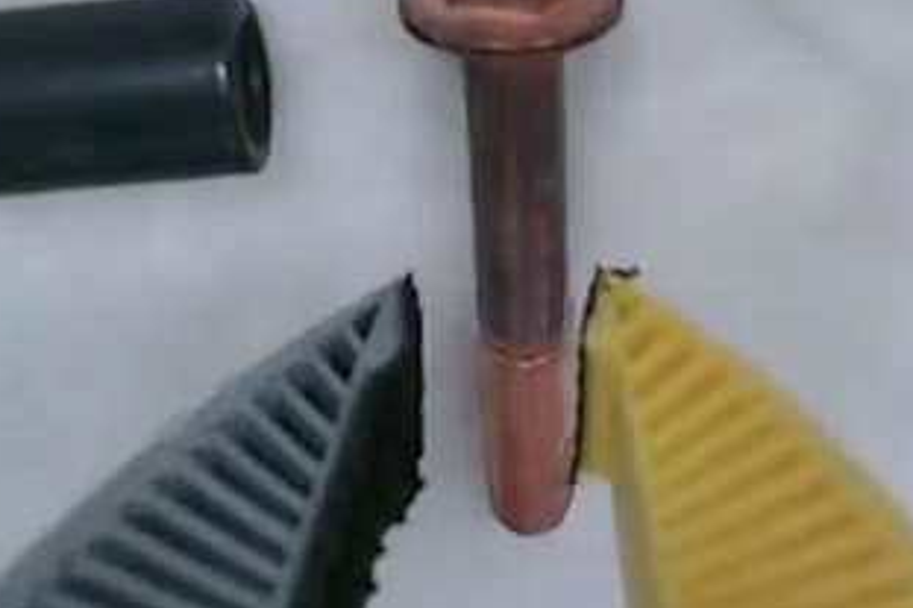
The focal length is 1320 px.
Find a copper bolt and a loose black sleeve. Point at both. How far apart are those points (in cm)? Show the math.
Copper bolt: at (518, 201), depth ≈ 12.7 cm
Loose black sleeve: at (60, 95), depth ≈ 12.4 cm
Offset across the image ≈ 4.4 cm
Depth offset = 12.7 - 12.4 = 0.3 cm
Straight-line distance = sqrt(offset across the image^2 + depth offset^2) = sqrt(4.4^2 + 0.3^2) = 4.4 cm
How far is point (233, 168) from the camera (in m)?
0.129
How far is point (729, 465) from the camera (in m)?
0.100
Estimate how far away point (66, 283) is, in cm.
14.9
